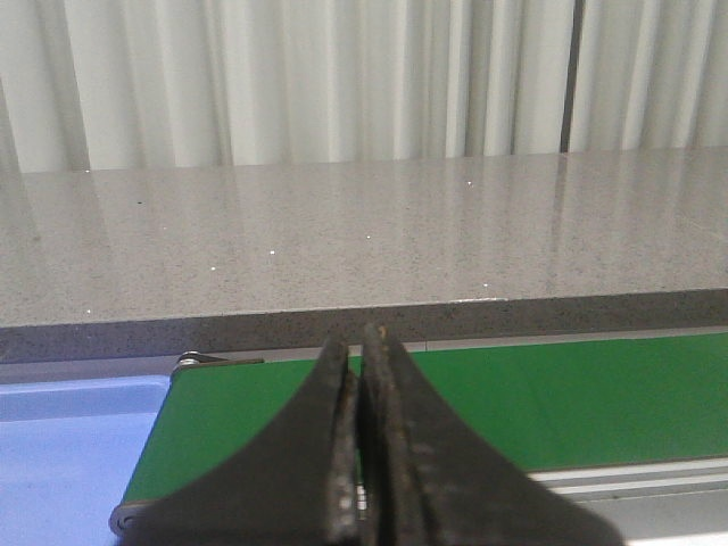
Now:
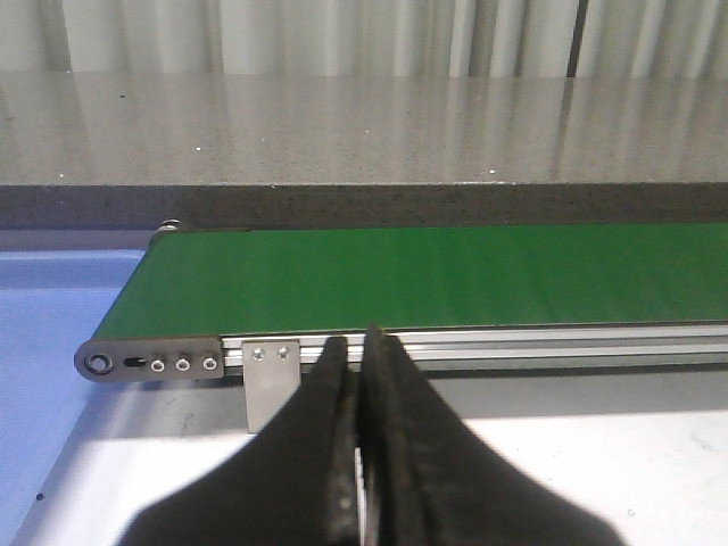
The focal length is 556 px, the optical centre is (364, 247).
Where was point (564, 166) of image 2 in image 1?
[554, 276]
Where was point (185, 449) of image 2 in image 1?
out of view
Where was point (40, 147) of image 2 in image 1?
[67, 274]
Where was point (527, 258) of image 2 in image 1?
[520, 386]
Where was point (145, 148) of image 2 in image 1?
[164, 270]
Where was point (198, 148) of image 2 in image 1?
[213, 267]
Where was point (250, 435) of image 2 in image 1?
out of view
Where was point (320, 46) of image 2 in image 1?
[323, 136]
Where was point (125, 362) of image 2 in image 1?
hidden
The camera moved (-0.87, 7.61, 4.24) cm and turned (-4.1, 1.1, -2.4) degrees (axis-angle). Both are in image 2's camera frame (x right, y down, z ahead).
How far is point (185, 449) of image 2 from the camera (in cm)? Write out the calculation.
Match in image 1: out of view, so can't triangulate
Depth by eye ≈ 34.1 cm
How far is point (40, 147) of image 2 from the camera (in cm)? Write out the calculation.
Match in image 1: (67, 274)
Lens distortion: small
Corrected for the turn = (67, 274) rotated by (4.1, -1.1, 2.4) degrees = (53, 221)
Shift in y = 221 - 147 = 74 px
Pixels from centre = 221 - 247 = -26 px
Depth = (focal length × move down - pixels from centre × move ahead) / shift = (556 × 7.61 - (-26) × 4.24) / 74 = (4231.16 - (-110.24)) / 74 = 4341.4 / 74 = 58.7 cm
